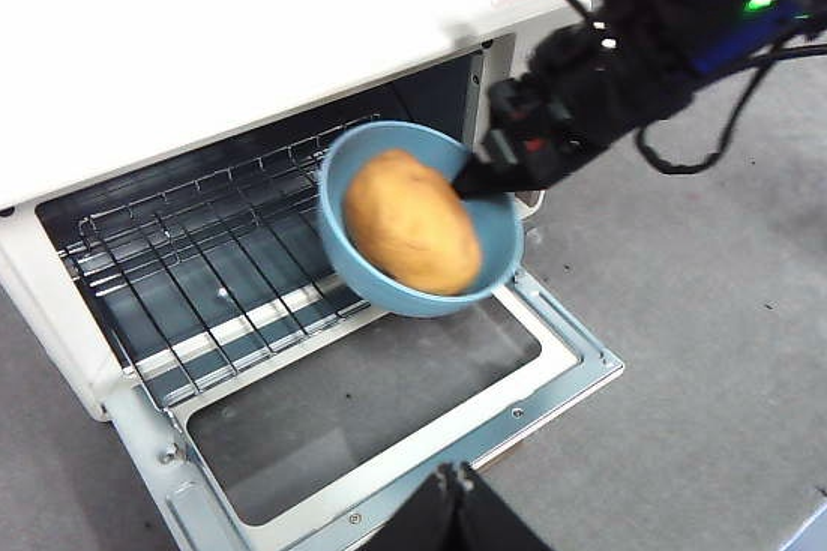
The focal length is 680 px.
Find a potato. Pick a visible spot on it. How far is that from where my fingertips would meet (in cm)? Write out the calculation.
Where the fingertips would meet: at (459, 511), depth ≈ 12.3 cm
Potato: at (407, 219), depth ≈ 38.9 cm
Forward = object depth - fingertip depth = 38.9 - 12.3 = 26.6 cm
Right of the fingertips ≈ -2.8 cm
Down from the fingertips ≈ -10.3 cm
Straight-line distance = √(forward² + right² + down²) = √(26.6² + (-2.8)² + (-10.3)²) = 28.7 cm
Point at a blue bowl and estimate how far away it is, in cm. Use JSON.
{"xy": [497, 225], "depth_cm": 43.3}
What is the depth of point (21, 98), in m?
0.32
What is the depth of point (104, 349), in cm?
38.0
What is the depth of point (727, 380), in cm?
51.1
